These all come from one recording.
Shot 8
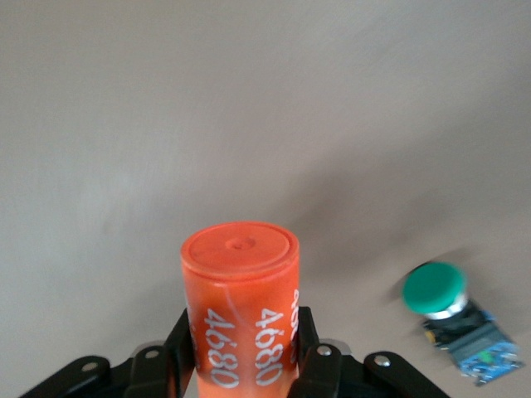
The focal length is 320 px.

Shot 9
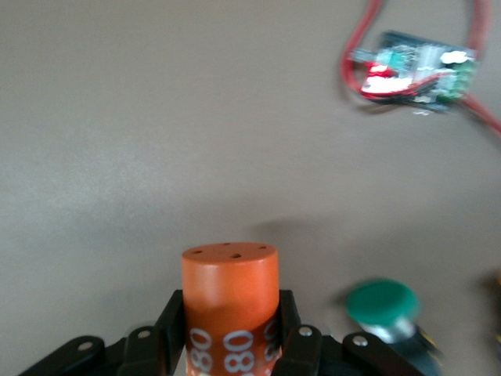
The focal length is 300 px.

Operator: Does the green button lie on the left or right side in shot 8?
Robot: Right
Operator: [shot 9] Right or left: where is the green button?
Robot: Right
